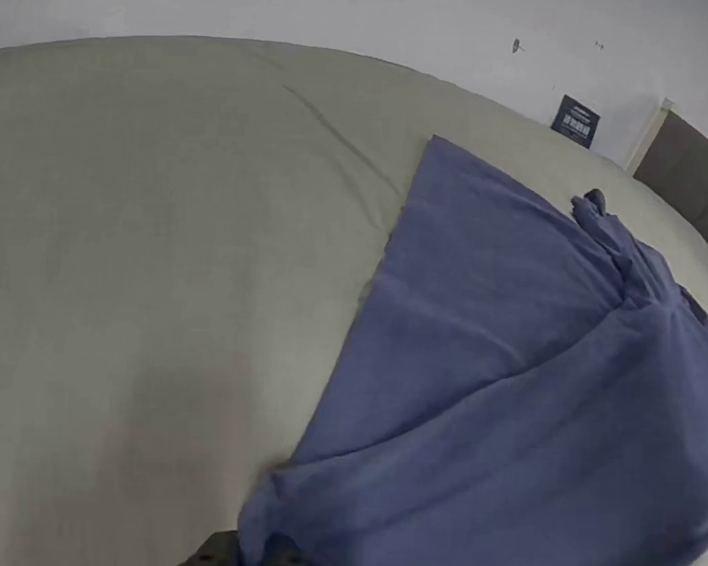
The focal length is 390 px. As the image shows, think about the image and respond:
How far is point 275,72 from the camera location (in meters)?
0.506

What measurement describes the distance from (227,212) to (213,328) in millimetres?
86

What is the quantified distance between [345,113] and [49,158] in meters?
0.293

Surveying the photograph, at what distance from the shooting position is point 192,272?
0.177m

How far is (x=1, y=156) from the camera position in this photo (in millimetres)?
217

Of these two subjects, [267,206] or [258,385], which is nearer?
[258,385]

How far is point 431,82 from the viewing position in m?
0.858

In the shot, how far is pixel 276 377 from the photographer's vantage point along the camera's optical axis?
0.153m

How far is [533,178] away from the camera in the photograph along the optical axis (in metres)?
0.473

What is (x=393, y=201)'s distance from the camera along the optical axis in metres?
0.280

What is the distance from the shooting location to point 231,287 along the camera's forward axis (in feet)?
0.579

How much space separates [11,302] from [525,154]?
2.108 ft

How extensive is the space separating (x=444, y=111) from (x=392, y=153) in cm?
30.4

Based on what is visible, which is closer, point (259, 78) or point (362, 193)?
point (362, 193)

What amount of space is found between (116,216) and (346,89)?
41.3 cm

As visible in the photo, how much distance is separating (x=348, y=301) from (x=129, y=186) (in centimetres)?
15.7

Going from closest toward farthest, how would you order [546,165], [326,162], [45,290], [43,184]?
1. [45,290]
2. [43,184]
3. [326,162]
4. [546,165]

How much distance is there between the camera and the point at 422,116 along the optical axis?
50.0 centimetres

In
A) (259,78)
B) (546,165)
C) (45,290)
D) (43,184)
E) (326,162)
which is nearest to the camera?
(45,290)

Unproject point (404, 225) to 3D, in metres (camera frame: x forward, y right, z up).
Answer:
(0.260, 0.034, 0.039)

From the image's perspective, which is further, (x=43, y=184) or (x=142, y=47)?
(x=142, y=47)

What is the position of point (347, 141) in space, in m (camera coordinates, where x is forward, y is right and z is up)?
(0.342, 0.000, 0.129)

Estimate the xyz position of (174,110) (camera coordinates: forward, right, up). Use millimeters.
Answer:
(319, -154, 173)
